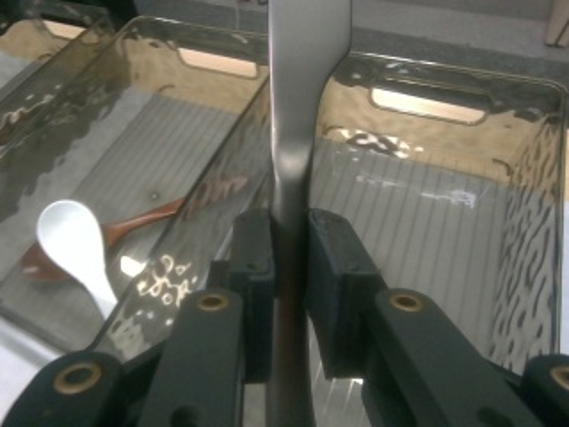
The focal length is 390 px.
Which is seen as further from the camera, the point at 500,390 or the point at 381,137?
the point at 381,137

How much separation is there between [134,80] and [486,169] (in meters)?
0.317

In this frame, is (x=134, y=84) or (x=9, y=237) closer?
(x=9, y=237)

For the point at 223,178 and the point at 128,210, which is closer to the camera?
the point at 223,178

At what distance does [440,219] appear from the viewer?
29.3 cm

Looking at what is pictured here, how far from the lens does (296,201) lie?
0.089 m

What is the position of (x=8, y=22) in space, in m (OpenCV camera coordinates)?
(-0.305, -0.212, 0.401)

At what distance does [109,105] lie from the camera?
1.110 feet

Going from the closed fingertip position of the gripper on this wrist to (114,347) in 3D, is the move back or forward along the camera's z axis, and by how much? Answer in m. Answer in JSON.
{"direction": "forward", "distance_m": 0.081}

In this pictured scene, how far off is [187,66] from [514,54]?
1.408 metres

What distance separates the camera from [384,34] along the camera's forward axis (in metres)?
1.499

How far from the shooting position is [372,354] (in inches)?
2.80

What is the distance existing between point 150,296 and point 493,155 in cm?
27.1

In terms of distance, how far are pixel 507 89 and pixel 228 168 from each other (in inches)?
7.60

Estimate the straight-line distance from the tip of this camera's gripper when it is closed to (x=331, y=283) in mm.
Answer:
39

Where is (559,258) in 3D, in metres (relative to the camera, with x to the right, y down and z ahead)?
(0.127, 0.021, 0.189)

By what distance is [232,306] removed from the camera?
6.6cm

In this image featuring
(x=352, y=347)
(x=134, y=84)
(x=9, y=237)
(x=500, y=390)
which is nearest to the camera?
(x=500, y=390)

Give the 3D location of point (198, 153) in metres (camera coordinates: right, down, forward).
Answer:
(-0.077, -0.053, 0.340)

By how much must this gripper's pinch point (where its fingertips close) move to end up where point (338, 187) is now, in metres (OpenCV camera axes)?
(0.043, -0.027, 0.200)

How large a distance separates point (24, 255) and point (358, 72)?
0.940 feet

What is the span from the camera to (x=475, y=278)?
0.875 ft

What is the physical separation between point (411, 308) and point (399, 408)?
1.6 centimetres

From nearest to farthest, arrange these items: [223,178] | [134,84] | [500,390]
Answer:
[500,390] → [223,178] → [134,84]

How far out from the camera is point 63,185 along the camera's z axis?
31.2 centimetres

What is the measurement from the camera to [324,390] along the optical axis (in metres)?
0.233

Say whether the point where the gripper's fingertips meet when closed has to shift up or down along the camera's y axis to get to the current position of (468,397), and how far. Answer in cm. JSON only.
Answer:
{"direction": "down", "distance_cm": 1.6}
